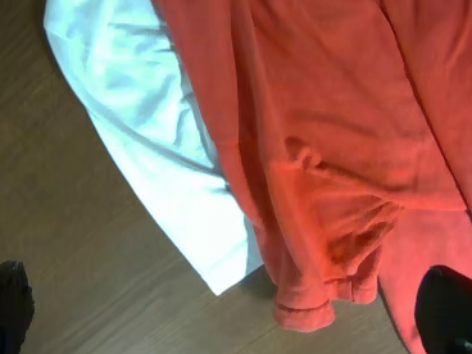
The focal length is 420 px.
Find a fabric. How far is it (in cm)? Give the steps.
Position in the image: (105, 30)
Edges: (94, 125), (184, 73)
Apparent span = sqrt((184 - 94)**2 + (125 - 73)**2) = 104 px
Real span ~ 6.9 cm
Depth = focal length * real span / apparent span = 420 * 6.9 / 104 = 27.9 cm
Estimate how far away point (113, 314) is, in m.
0.314
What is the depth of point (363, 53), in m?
0.257
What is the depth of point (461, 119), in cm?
26.3
